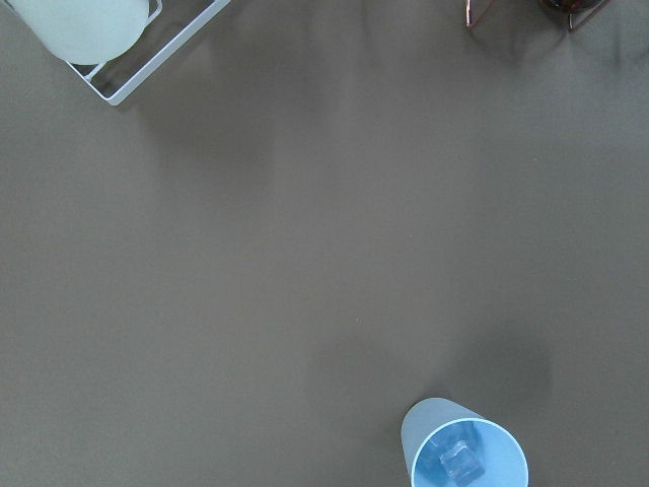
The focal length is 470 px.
Q: Please verify whether the lens is less than 23 in from the point at [615, 145]. Format: JSON
A: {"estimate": true}
Q: Give a pixel on a pale blue cup, and its distance along the optical axis in inches. Format: JSON
A: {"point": [466, 459], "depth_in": 14.3}
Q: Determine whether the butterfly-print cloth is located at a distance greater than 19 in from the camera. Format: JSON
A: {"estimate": null}
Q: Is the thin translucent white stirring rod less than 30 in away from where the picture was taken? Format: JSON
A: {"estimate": null}
Q: farther from camera: the point at [608, 381] or the point at [509, 454]? Format: JSON
A: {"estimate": "point at [608, 381]"}
